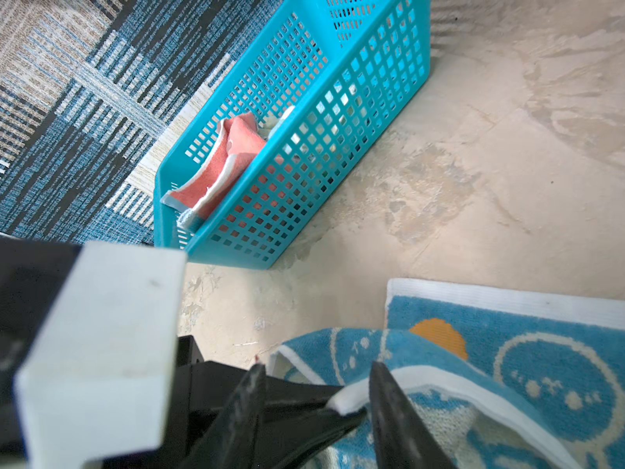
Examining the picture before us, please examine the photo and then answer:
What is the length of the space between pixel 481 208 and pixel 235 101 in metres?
0.36

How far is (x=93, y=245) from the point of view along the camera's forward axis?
0.06 meters

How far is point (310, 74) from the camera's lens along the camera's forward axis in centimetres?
41.9

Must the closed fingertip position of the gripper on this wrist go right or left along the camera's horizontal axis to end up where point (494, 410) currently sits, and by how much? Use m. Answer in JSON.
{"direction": "right", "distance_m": 0.081}

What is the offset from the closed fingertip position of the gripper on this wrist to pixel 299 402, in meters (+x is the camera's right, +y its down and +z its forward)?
(-0.007, 0.021, 0.024)

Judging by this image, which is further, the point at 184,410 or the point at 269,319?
the point at 269,319

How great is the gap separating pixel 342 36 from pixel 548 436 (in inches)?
17.40

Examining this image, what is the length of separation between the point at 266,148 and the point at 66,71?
0.48m

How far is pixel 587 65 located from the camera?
0.19m

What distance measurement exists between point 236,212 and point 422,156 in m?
0.18

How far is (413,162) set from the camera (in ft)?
0.81

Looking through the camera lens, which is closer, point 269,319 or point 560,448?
point 560,448

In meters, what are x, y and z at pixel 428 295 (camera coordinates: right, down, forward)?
(0.083, 0.041, 0.189)

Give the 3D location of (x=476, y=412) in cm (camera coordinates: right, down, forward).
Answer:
(8.0, 8.0, 12.7)

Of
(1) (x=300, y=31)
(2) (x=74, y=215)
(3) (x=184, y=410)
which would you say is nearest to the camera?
(3) (x=184, y=410)

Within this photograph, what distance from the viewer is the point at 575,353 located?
132 millimetres

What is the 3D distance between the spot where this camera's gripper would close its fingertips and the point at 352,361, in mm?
84

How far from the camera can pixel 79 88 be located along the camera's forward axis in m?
0.46

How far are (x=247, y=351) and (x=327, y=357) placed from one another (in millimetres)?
129

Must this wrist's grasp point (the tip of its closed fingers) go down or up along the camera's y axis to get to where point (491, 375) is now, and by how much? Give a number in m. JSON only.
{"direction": "down", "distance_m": 0.026}

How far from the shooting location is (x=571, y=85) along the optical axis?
0.19 m

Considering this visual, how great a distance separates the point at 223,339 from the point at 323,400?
0.712 ft

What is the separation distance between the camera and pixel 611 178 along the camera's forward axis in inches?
6.01

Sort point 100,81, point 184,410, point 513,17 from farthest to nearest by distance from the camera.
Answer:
point 100,81 > point 513,17 > point 184,410

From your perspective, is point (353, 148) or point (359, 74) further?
point (353, 148)

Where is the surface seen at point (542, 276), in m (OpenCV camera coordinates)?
(0.137, 0.023, 0.154)

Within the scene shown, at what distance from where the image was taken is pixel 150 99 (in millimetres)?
500
